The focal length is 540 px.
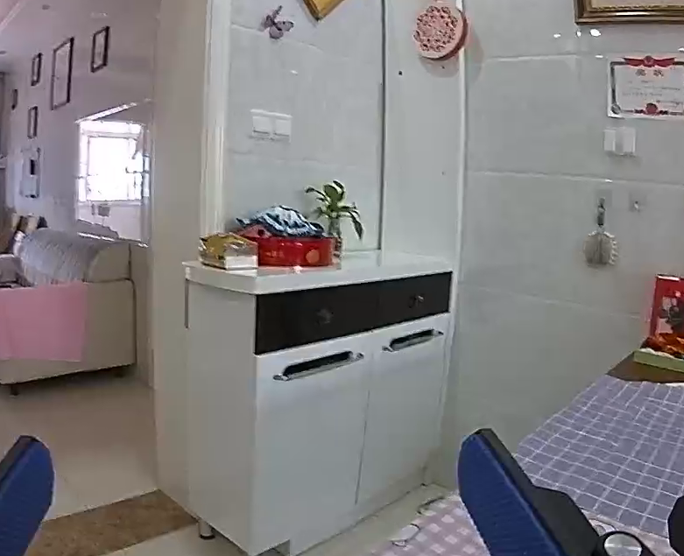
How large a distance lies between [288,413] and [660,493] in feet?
3.156

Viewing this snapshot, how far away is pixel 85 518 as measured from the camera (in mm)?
1512

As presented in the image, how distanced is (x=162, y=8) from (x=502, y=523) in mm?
1829

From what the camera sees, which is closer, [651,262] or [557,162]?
[651,262]

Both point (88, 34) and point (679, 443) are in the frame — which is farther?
point (88, 34)

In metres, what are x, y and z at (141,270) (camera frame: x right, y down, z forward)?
(-1.095, -0.042, 2.826)

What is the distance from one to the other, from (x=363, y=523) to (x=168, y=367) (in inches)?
33.15

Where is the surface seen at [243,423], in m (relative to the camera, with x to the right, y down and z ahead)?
(-0.245, 0.369, 1.320)

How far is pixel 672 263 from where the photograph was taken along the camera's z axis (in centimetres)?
139.7

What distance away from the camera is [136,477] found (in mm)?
1839

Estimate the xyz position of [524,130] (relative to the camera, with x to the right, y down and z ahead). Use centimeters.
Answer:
(62.0, -48.5, 169.5)

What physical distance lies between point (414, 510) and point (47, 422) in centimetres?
169.3

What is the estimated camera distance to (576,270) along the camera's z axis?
160.9cm

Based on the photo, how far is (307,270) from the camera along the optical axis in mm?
1357

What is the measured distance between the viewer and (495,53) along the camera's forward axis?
1.724 meters

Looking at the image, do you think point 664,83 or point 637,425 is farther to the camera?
point 664,83

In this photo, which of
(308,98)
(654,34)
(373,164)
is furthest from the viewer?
(373,164)

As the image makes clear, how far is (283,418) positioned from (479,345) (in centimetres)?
82.3

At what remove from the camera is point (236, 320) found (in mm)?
1297

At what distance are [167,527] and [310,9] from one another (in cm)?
179.6

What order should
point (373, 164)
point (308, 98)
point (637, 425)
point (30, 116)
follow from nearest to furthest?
point (637, 425), point (308, 98), point (373, 164), point (30, 116)

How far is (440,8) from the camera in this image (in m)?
1.762

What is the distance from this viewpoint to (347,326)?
4.877ft
